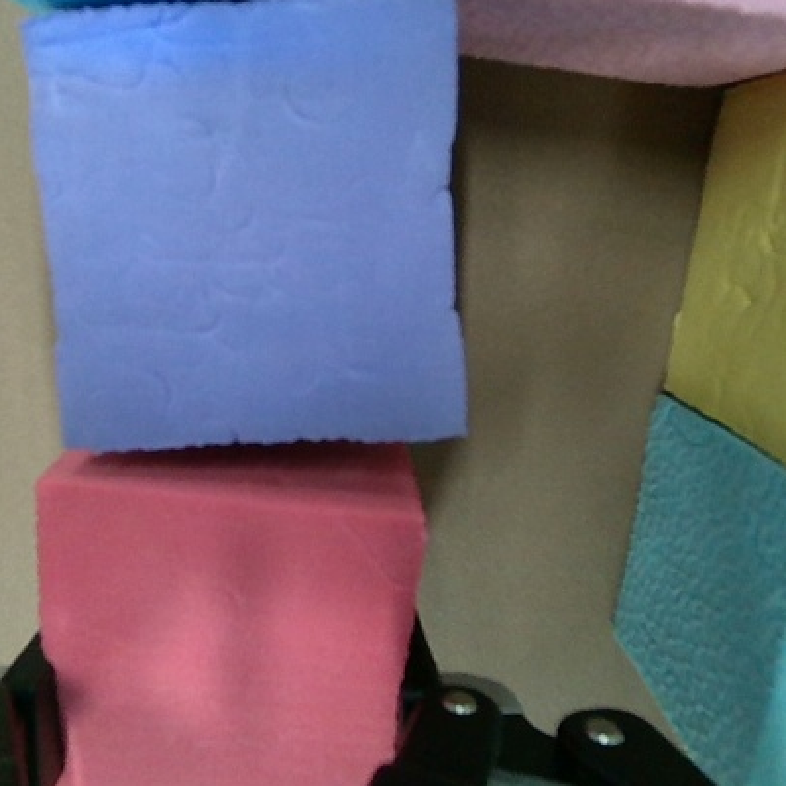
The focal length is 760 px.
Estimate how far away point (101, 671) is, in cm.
12.3
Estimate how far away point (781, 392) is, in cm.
12.1
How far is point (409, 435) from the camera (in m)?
0.110
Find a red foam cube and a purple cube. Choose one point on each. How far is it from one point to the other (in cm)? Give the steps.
Red foam cube: at (224, 643), depth ≈ 12.0 cm
Purple cube: at (250, 221), depth ≈ 10.5 cm
Difference across the image ≈ 6.4 cm
Depth difference = 12.0 - 10.5 = 1.5 cm
Distance = sqrt(difference across the image^2 + depth difference^2) = sqrt(6.4^2 + 1.5^2) = 6.6 cm
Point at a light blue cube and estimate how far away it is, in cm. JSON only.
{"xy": [771, 643], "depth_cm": 11.7}
